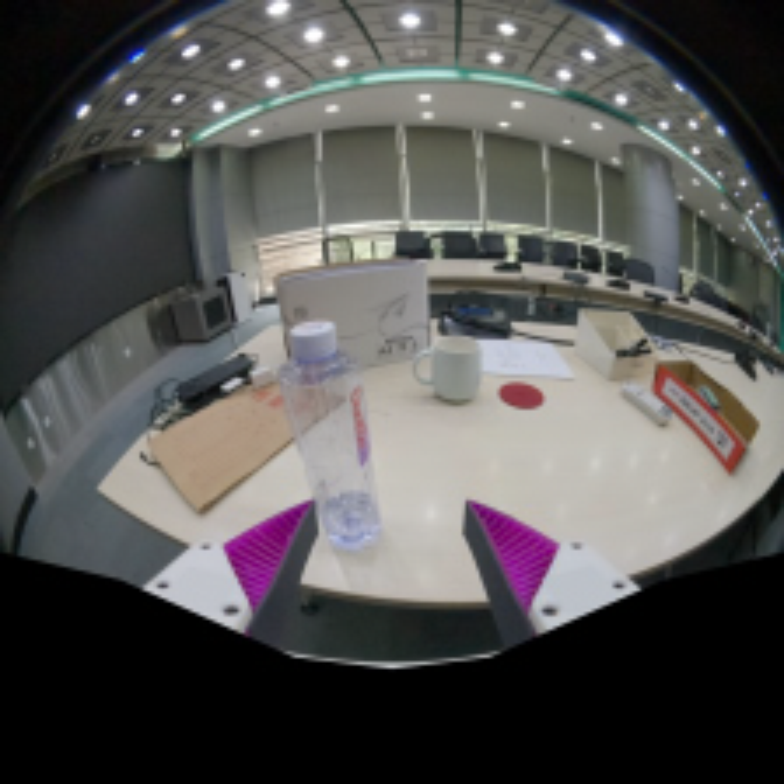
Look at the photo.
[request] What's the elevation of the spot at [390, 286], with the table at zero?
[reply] 17.5cm
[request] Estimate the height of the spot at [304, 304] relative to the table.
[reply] 16.2cm
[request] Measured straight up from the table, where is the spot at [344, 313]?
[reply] 13.0cm
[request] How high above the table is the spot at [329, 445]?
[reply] 15.3cm
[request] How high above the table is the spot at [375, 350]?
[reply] 3.7cm
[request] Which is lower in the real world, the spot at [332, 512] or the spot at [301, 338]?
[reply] the spot at [332, 512]
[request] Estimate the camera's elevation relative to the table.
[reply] 29.7cm
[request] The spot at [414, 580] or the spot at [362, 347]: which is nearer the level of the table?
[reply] the spot at [414, 580]
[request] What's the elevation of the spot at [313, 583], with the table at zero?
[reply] 0.0cm
